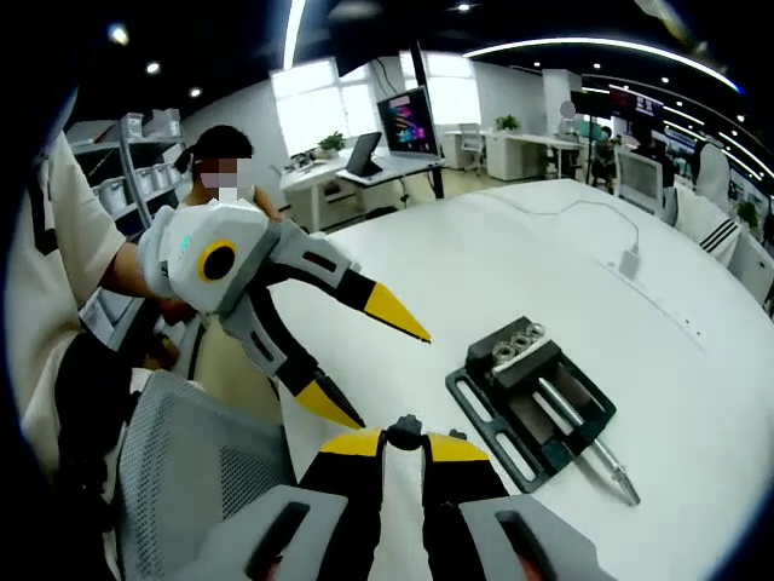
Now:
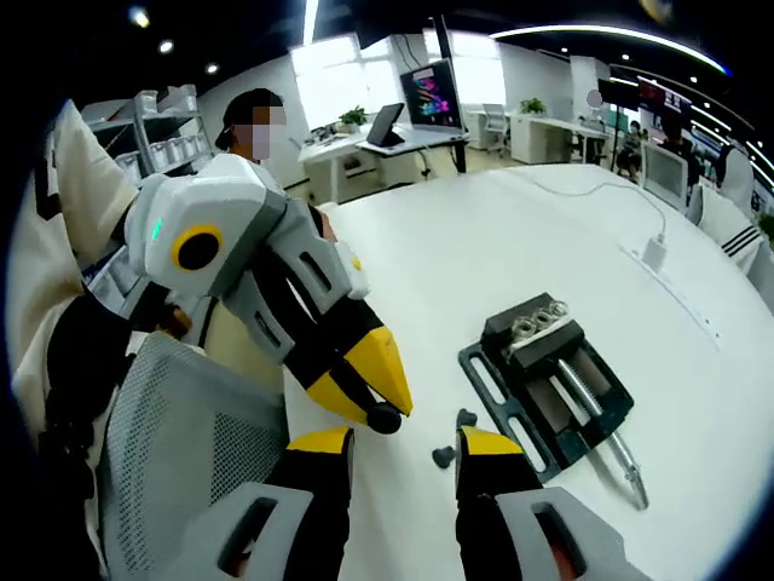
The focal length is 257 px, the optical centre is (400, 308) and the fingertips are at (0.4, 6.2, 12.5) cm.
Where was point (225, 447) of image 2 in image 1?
[232, 478]
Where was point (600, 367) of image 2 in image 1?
[580, 380]
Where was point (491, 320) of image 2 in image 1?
[473, 346]
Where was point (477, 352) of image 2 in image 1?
[462, 376]
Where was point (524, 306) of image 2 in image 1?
[503, 331]
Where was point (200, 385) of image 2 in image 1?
[204, 421]
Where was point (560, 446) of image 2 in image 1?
[546, 455]
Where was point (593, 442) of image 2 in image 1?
[577, 449]
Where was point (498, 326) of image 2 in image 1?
[480, 352]
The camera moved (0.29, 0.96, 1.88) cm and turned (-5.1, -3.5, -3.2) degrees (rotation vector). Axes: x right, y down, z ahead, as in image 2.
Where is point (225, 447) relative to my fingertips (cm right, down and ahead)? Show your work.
Match in image 1: (232, 478)
Lens distortion: too large to triangulate
Depth by eye ~ 17.1 cm
Right of the camera ~ -16.1 cm
Down from the camera ~ 12.8 cm
From the fingertips = (right, down, depth) - fingertips = (-16.1, 12.8, 17.1) - (0.4, 6.2, 12.5) = (-16.5, 6.6, 4.6) cm
Would closing now pinch that exact spot? no
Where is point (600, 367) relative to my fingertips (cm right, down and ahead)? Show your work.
Match in image 1: (580, 380)
Lens distortion: too large to triangulate
Depth by eye ~ 19.7 cm
Right of the camera ~ 20.2 cm
Down from the camera ~ 6.0 cm
From the fingertips = (right, down, depth) - fingertips = (20.2, 6.0, 19.7) - (0.4, 6.2, 12.5) = (19.8, -0.2, 7.2) cm
Would closing now pinch that exact spot? no
